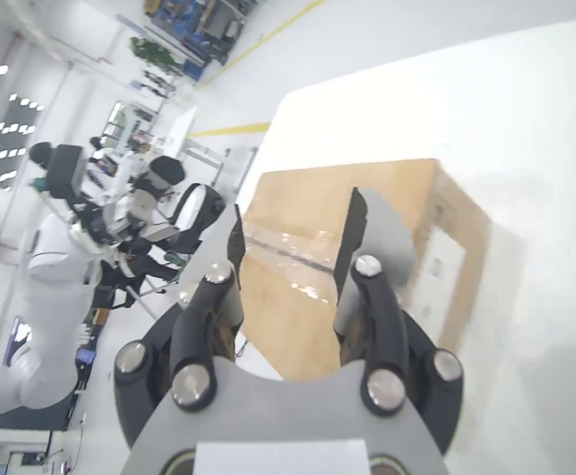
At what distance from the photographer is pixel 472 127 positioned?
1.107 feet

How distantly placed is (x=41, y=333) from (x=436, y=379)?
616mm

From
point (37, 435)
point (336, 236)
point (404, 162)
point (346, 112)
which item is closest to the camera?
point (404, 162)

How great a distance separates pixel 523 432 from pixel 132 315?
13.790 feet

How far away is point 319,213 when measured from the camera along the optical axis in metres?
0.301

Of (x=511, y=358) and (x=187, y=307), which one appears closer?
(x=187, y=307)

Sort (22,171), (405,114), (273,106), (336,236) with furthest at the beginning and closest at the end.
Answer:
(22,171) > (273,106) > (405,114) > (336,236)

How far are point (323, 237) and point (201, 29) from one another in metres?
5.629

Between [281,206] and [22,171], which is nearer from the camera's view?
[281,206]

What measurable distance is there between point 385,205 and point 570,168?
0.309m

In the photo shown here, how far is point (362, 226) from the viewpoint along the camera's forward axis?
0.320ft

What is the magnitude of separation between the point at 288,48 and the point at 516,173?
2977 millimetres

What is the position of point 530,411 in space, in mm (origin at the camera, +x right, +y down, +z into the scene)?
(232, 169, 232)

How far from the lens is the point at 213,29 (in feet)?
13.782

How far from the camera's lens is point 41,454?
13.875 ft

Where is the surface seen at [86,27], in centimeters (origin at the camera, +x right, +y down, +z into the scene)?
(-445.6, -455.8, 489.9)

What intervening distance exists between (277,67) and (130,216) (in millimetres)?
2851

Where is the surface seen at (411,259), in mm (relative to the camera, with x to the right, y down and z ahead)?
(45, 8, 93)

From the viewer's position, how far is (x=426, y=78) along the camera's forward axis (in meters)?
0.417

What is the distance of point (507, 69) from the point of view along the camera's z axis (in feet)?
1.016

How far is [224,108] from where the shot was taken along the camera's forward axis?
353.0cm

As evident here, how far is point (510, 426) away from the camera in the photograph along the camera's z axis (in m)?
0.241

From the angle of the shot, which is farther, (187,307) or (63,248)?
(63,248)
